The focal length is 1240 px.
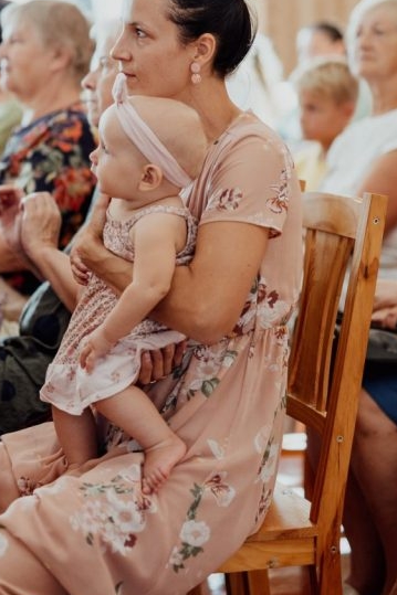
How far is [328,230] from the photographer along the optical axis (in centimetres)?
207

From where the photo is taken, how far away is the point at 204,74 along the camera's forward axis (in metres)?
1.84

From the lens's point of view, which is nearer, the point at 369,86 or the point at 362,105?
the point at 369,86

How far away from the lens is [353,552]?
2.57 metres

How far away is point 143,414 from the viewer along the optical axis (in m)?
1.73

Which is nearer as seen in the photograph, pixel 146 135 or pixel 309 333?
pixel 146 135

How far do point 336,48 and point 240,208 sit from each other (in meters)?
3.95

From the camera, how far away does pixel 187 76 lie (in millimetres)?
1820

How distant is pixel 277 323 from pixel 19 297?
3.84 ft

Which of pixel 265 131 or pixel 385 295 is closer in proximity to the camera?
pixel 265 131

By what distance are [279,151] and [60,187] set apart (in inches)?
37.7

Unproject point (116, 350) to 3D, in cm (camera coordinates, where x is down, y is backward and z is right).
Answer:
(8, -178, -12)

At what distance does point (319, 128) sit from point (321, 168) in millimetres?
235

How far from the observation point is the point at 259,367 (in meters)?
1.80

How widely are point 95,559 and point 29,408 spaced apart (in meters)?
0.79

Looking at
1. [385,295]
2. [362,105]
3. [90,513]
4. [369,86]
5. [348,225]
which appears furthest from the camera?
[362,105]

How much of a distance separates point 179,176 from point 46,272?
64 cm

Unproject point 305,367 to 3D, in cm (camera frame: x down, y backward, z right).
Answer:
(12, -210, 18)

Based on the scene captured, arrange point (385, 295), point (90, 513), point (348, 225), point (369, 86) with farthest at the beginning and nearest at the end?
point (369, 86) → point (385, 295) → point (348, 225) → point (90, 513)

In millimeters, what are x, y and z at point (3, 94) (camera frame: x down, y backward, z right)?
(-599, -3607, -573)

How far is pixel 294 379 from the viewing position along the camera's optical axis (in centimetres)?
214

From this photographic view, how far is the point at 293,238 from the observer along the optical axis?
179 cm

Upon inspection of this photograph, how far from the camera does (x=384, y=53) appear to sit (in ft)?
10.6
